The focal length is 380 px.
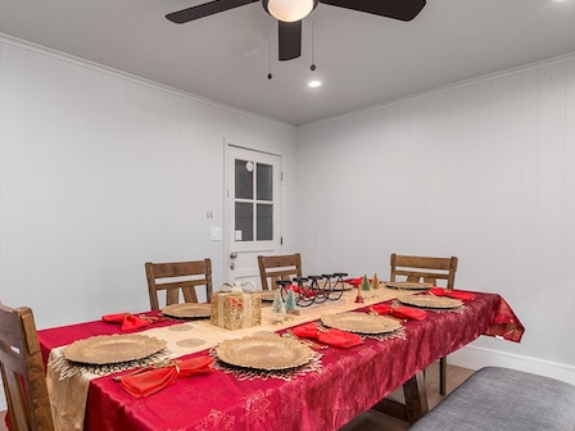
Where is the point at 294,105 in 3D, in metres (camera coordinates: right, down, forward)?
(0.05, -1.13, 4.00)

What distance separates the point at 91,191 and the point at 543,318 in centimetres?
368

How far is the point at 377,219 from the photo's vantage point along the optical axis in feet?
13.1

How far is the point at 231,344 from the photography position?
3.79 feet

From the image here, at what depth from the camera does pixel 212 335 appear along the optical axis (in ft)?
4.42

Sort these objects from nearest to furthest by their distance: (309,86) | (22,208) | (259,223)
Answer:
(22,208)
(309,86)
(259,223)

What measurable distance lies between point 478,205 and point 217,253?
2396 millimetres

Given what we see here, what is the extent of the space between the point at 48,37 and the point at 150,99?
91 cm

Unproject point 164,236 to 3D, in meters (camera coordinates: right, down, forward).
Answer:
(-1.11, 0.19, 3.27)

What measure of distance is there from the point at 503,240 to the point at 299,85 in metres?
2.17

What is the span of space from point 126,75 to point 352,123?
2354 mm

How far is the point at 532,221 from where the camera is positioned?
3.21 meters

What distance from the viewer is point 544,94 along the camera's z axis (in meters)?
3.20

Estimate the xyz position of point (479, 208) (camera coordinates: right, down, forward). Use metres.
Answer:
(1.63, -0.05, 3.44)

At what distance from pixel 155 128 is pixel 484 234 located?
299 cm

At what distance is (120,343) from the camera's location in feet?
3.91

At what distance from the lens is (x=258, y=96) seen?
12.1 feet

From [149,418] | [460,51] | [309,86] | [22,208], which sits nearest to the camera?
[149,418]

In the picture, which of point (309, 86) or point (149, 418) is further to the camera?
point (309, 86)

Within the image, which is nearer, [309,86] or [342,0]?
[342,0]

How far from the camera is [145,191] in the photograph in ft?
10.4

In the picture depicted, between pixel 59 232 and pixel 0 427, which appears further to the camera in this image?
pixel 59 232

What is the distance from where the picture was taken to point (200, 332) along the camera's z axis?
138 centimetres
